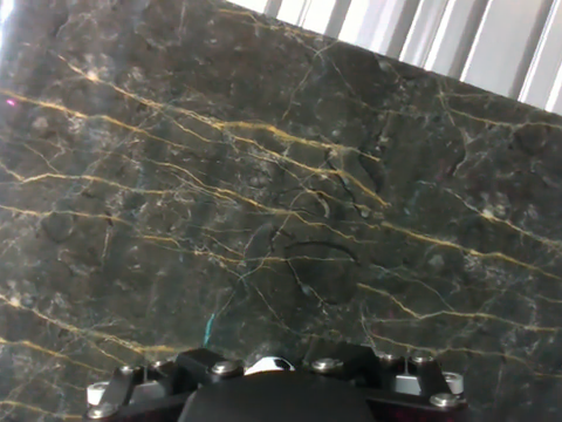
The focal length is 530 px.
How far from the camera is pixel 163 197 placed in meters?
0.329

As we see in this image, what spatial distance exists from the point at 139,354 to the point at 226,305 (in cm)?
6.2

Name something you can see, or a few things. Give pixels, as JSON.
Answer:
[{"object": "ball", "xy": [272, 363]}]

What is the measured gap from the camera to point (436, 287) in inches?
12.99

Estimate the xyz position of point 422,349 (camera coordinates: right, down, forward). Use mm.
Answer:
(88, 87, 331)

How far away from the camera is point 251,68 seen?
12.88 inches

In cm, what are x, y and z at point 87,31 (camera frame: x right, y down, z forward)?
(-11.9, -11.1, 32.6)

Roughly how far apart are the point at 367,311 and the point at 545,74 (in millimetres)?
185

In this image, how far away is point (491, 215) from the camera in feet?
1.080

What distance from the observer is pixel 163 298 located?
0.331 meters

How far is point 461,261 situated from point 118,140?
0.226 meters

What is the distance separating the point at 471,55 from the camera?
329 millimetres

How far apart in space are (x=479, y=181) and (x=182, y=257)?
0.191 metres

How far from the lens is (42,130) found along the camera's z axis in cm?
32.8

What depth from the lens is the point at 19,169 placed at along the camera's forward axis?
12.93 inches
